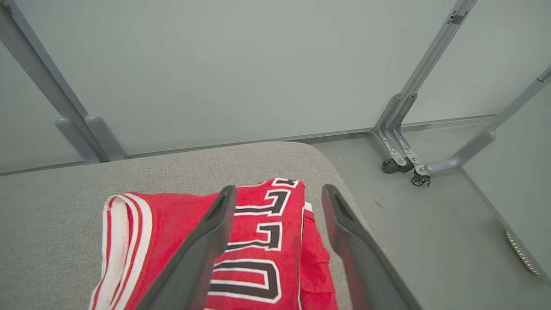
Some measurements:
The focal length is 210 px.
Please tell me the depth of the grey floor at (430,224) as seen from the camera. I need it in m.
Estimated at 0.704 m.
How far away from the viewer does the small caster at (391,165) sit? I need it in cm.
It's 80.3 cm away.
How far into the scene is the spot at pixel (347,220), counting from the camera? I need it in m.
0.084 m or so.
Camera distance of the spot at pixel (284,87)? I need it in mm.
That's 610 mm.
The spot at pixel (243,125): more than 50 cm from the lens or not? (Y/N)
Y.
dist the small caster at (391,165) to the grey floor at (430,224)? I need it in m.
I get 0.237 m.
